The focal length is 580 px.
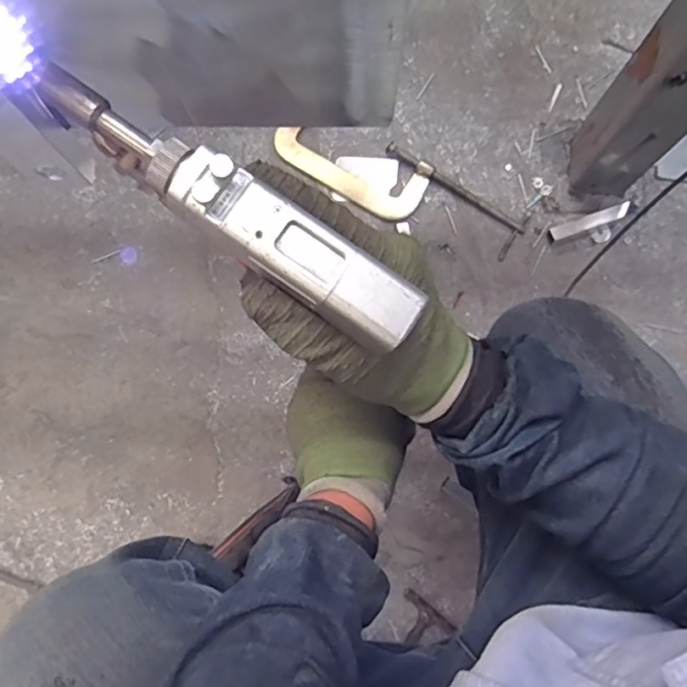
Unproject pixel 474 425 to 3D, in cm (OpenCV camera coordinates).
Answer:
(7.7, 4.9, 35.3)

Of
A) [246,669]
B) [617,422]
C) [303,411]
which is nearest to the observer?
[246,669]

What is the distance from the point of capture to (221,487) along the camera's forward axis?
792mm

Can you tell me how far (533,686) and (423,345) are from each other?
0.181 metres

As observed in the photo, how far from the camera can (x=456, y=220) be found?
0.851 m

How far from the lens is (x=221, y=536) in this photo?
30.72 inches

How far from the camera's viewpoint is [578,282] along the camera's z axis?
840 mm

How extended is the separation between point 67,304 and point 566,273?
731mm

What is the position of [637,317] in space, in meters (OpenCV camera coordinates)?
(0.406, -0.037, 0.835)

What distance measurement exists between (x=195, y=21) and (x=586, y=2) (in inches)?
33.74

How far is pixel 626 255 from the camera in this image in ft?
2.756

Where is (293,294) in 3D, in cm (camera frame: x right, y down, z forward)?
(-2.6, -2.5, 29.5)

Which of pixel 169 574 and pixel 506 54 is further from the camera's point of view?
pixel 506 54

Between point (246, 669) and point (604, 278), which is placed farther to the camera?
point (604, 278)

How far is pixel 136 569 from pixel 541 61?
0.883 meters

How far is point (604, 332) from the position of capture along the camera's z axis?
492mm

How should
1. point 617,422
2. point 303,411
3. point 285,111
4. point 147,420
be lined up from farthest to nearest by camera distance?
1. point 147,420
2. point 303,411
3. point 617,422
4. point 285,111

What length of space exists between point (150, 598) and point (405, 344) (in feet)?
0.717

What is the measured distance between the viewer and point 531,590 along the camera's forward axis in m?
0.432

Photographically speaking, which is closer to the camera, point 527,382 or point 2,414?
point 527,382

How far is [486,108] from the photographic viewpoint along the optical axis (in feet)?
2.866

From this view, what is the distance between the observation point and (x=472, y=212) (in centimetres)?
84.9

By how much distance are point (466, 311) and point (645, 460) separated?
19.46 inches
